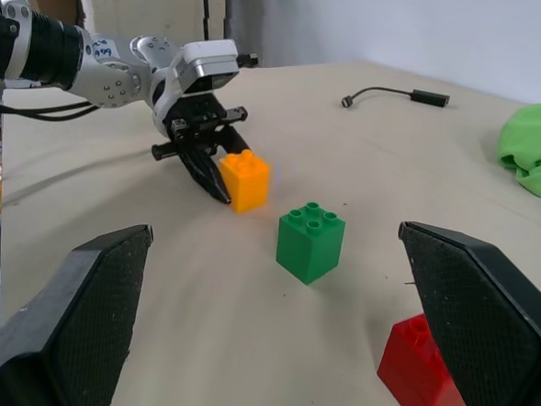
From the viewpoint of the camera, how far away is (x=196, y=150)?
33.4 centimetres

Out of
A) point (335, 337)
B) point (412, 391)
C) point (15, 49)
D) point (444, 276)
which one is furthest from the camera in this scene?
point (15, 49)

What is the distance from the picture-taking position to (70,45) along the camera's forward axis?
0.959 feet

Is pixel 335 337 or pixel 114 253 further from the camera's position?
pixel 335 337

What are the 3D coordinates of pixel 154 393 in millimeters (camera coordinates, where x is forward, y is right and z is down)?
(172, -56, 92)

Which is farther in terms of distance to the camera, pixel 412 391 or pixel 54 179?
pixel 54 179

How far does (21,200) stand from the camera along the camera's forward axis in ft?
1.01

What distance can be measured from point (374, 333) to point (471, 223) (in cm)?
16.0

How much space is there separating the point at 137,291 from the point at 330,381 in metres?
0.13

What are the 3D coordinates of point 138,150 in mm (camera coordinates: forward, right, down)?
(405, -149, -60)

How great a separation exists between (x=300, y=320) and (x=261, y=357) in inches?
1.36

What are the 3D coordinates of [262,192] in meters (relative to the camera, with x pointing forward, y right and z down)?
(0.311, -0.008, -0.009)

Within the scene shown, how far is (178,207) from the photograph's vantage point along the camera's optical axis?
30.9 cm

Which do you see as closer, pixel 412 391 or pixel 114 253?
pixel 114 253

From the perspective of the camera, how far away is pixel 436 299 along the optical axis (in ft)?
0.28

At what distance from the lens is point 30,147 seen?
1.306 ft

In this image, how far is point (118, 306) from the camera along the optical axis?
77 millimetres

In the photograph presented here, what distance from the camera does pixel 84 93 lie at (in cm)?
31.7

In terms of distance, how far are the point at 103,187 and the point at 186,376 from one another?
0.21 metres

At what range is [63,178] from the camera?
1.127ft

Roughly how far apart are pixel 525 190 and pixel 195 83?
331 millimetres

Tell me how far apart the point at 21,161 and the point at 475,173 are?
1.573 ft

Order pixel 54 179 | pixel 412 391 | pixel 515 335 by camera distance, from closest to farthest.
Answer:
pixel 515 335 → pixel 412 391 → pixel 54 179
